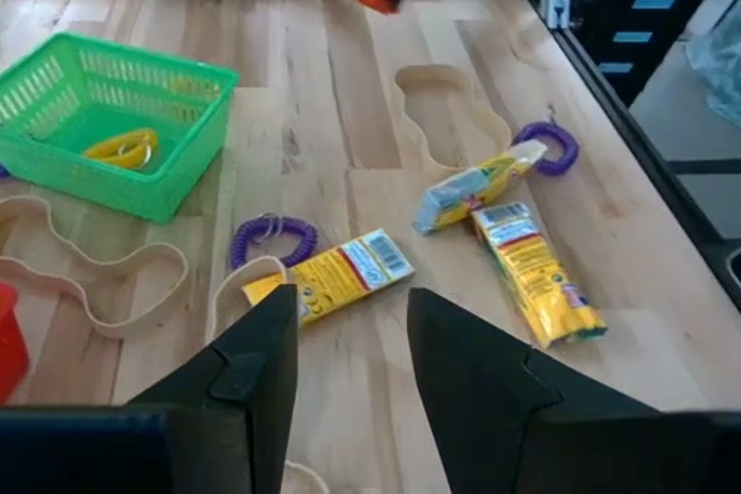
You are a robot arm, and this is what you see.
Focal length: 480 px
To tow the yellow crayon pack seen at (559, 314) toward the nearer side edge of the picture, do you pull it right?
[A] no
[B] yes
=> [B]
Which direction, right or left, must x grow across the image so that the yellow crayon pack gets a larger x than the purple coil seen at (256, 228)?
[A] right
[B] left
=> [A]
